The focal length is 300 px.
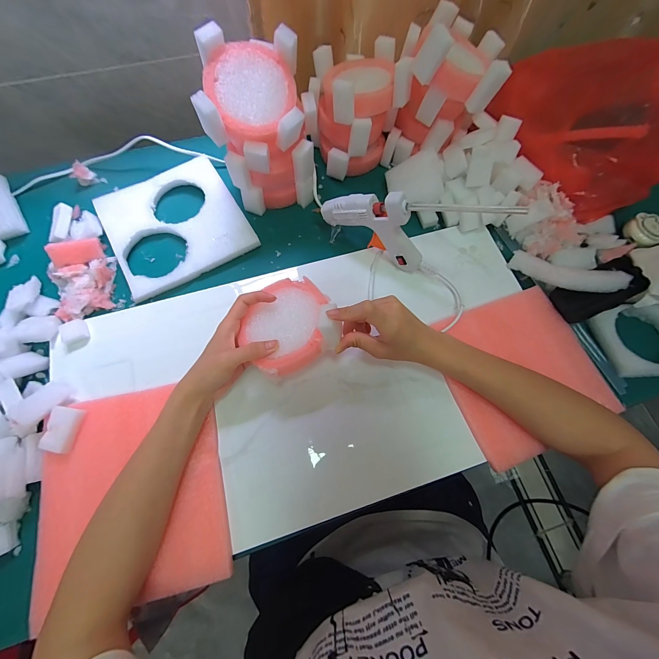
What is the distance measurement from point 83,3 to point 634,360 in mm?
862

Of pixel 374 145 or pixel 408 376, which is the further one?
pixel 374 145

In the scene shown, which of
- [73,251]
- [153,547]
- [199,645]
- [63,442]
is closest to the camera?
[153,547]

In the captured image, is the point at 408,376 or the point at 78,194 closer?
the point at 408,376

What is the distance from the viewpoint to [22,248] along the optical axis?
411 millimetres

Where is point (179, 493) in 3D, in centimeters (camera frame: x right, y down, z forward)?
(-15.1, 16.5, 30.0)

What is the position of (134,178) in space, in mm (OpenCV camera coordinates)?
(-308, -239, 471)

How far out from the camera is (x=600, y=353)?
0.376 metres

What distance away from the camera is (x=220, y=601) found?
2.956 feet

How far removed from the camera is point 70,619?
0.225 meters

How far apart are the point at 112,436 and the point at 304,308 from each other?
0.798 feet

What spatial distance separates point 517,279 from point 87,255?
0.578 metres

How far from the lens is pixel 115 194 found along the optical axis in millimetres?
434

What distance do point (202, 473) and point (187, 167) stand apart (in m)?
0.425

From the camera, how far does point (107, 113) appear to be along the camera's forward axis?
540 millimetres

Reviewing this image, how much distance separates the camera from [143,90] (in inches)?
20.24

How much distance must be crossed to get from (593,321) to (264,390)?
430mm

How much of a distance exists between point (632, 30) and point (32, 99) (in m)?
1.069

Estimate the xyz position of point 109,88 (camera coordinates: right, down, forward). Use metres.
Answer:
(-0.372, -0.407, 0.504)

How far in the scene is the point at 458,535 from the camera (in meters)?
0.426

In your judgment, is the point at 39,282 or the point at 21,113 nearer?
the point at 39,282

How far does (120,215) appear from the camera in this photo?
418 millimetres

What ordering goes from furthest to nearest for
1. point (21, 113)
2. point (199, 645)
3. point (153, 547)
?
point (199, 645) > point (21, 113) > point (153, 547)
